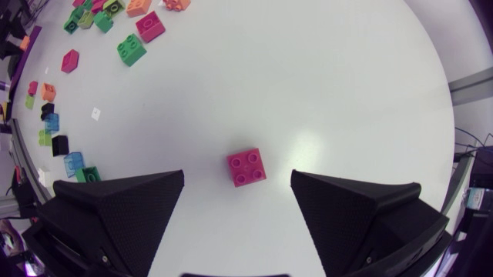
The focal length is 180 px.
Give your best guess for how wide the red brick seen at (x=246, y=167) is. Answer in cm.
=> 3 centimeters.
